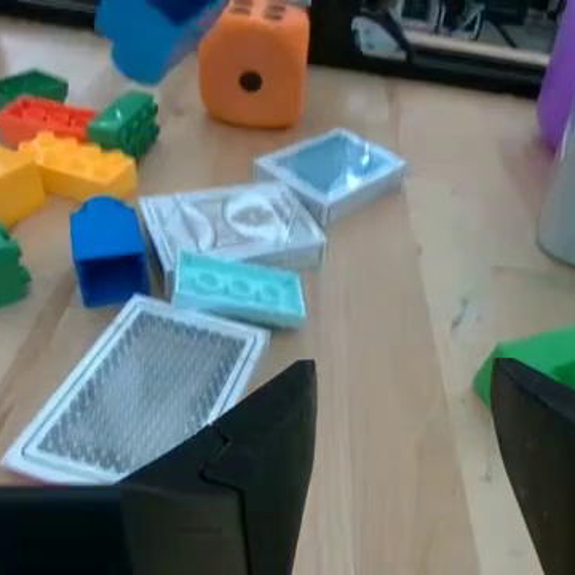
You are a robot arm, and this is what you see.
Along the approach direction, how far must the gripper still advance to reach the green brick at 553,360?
about 11.6 cm

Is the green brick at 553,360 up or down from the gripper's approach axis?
down

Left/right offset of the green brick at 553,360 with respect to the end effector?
right 8.2 cm

